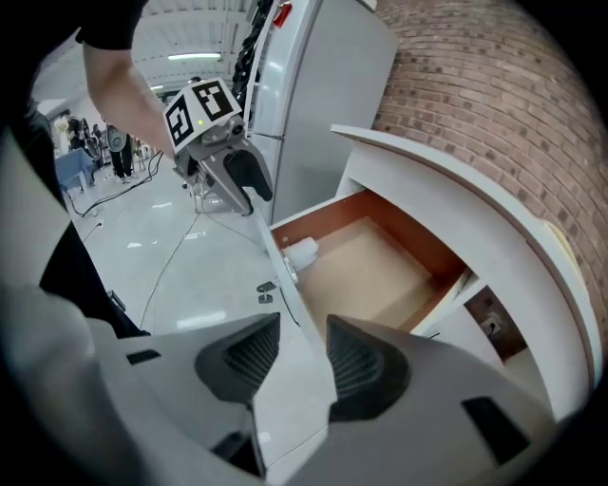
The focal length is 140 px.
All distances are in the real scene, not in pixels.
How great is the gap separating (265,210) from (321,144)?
1.470 ft

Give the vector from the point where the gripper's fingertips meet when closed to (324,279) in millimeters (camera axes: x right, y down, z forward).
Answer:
(47, 30, 202)

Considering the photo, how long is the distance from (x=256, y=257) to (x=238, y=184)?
0.770m

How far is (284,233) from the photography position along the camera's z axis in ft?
1.032

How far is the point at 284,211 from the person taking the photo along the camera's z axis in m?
0.791

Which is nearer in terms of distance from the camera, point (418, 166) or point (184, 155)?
point (184, 155)

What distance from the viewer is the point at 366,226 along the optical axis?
1.212ft

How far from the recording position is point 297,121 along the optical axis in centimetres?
49.1

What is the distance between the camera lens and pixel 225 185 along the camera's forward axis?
0.571 ft

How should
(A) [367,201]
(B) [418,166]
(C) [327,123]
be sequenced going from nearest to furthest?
(B) [418,166] → (A) [367,201] → (C) [327,123]

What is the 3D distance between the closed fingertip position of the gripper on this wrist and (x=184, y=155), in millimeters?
233

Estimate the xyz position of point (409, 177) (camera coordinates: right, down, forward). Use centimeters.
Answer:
(16.4, -10.2, 18.5)

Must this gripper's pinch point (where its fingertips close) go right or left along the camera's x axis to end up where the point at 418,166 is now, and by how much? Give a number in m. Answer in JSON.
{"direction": "right", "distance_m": 0.177}

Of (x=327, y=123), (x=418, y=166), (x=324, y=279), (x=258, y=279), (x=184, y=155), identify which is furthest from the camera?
(x=258, y=279)

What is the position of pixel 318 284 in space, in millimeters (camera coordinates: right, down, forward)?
(27, 92, 305)

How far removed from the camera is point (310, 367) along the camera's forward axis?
505mm

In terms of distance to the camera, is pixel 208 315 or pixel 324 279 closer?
pixel 324 279

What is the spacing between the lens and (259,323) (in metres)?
0.089

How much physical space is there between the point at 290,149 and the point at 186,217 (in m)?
1.124

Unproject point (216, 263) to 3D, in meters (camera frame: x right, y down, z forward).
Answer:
(-0.564, 0.132, 0.800)

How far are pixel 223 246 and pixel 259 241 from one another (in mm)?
258

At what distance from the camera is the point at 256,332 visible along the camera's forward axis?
0.250 feet

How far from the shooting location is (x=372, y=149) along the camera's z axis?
228mm

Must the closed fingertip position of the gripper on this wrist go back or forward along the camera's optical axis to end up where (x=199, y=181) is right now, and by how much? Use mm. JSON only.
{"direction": "forward", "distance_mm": 95}

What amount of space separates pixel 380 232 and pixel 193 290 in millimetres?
907

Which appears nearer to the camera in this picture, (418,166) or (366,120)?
(418,166)

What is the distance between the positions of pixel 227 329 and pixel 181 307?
0.814 meters
